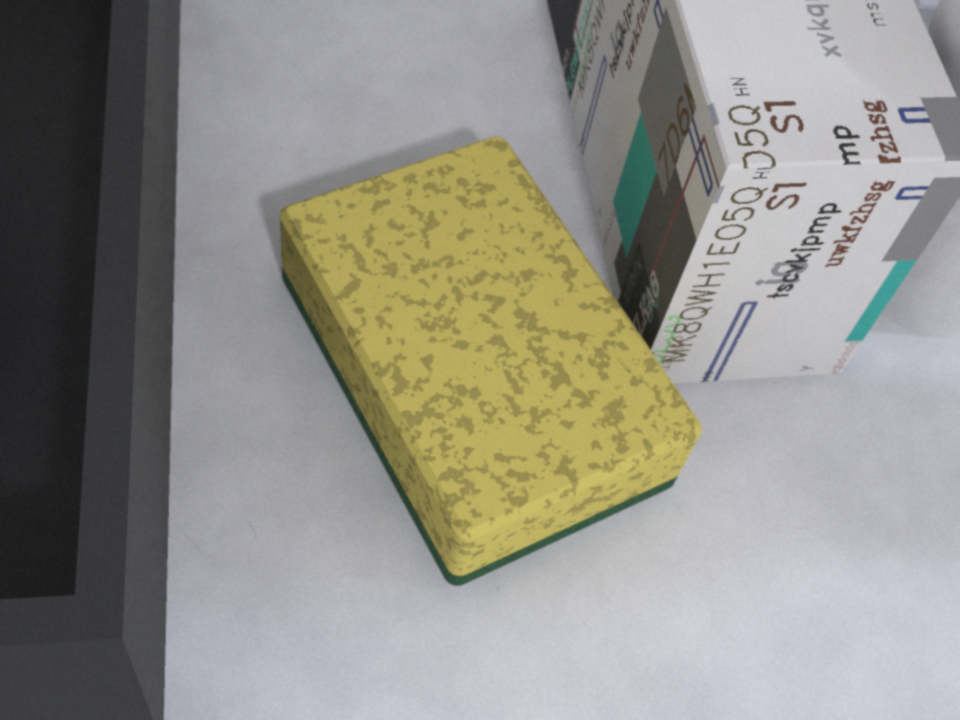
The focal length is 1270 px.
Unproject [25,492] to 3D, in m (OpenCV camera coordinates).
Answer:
(-0.117, 0.034, 0.326)

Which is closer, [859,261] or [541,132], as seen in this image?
[859,261]

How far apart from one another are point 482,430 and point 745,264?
0.257 ft

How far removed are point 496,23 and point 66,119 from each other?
0.148 metres

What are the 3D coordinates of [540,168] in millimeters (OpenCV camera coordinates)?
(19, -61, 406)

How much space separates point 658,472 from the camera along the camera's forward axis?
0.332 meters

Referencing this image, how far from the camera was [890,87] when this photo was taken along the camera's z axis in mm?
303

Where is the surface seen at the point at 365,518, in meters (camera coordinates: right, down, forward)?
(-0.030, 0.042, 0.335)

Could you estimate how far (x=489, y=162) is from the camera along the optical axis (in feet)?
1.191

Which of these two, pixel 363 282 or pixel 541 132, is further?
pixel 541 132

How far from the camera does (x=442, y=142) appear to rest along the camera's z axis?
40.8 cm

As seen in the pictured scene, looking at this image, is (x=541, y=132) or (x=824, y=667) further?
(x=541, y=132)

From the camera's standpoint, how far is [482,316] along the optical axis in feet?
1.098

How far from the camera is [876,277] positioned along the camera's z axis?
33.3 centimetres

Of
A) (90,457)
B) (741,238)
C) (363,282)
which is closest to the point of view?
(90,457)

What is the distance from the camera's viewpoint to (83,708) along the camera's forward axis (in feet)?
0.880

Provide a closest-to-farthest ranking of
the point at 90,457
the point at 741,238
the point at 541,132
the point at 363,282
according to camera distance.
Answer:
the point at 90,457 → the point at 741,238 → the point at 363,282 → the point at 541,132

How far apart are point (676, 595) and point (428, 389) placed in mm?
86

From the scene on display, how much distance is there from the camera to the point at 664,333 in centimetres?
34.3

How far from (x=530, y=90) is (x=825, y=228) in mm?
144

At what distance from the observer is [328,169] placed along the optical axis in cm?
39.7

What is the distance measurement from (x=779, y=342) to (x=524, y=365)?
78 mm

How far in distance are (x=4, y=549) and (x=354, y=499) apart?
0.089m
